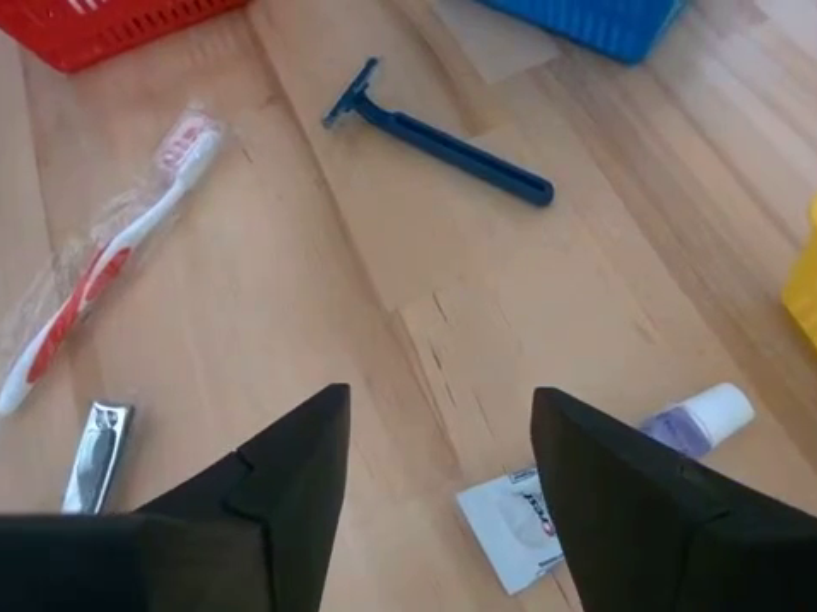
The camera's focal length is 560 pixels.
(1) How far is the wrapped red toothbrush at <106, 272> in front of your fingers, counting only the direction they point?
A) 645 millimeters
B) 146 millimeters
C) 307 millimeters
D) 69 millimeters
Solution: B) 146 millimeters
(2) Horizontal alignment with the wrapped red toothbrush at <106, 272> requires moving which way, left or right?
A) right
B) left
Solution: B) left
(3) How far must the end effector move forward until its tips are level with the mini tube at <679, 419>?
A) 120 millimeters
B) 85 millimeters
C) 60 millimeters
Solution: C) 60 millimeters
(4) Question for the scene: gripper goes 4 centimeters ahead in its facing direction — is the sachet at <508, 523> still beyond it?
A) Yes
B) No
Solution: A) Yes
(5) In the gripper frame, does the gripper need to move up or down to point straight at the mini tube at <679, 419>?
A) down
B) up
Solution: A) down
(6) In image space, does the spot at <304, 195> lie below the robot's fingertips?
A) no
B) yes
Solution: A) no
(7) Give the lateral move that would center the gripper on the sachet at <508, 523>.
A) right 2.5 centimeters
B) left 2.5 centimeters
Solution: A) right 2.5 centimeters
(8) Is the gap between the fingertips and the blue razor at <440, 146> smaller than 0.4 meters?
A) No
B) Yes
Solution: B) Yes
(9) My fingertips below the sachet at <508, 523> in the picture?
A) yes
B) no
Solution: B) no
